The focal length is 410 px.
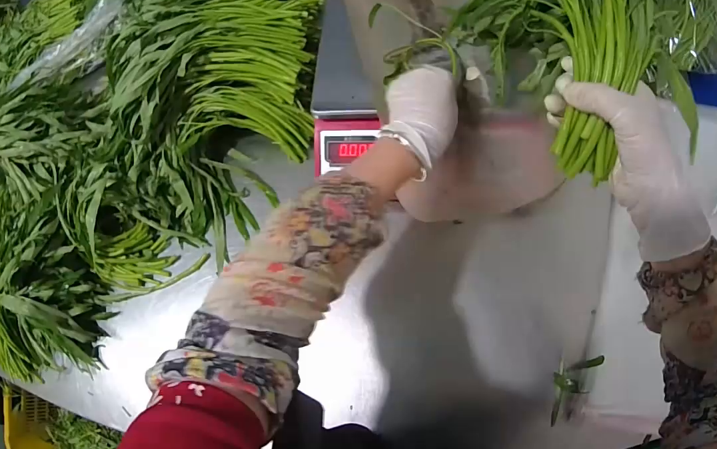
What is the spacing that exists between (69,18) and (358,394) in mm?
937

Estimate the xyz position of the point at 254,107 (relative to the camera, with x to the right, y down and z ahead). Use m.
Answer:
(-0.151, -0.168, 0.562)

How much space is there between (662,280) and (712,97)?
515 mm

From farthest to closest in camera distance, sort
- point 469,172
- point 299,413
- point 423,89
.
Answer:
point 469,172 → point 423,89 → point 299,413

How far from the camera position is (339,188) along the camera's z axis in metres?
0.31

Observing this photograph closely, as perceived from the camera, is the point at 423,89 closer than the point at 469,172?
Yes

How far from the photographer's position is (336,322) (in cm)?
53.2

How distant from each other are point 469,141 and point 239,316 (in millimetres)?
337

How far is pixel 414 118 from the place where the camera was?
1.204 ft

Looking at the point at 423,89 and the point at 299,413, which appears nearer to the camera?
the point at 299,413

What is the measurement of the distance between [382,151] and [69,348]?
599mm

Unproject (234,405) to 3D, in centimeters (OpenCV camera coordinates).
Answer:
(-6.6, 10.1, 20.2)

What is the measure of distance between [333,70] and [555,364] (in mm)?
487

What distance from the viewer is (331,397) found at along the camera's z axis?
50.1 centimetres

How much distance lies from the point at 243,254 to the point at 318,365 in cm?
29.6

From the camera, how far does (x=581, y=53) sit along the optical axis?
244mm

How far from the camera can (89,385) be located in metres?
0.54

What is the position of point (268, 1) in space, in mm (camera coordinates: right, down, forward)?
(-140, -341, 554)

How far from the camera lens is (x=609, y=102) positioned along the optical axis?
226 mm

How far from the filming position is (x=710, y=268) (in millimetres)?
202

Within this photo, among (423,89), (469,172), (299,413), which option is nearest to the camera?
(299,413)

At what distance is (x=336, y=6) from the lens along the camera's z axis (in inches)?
20.74
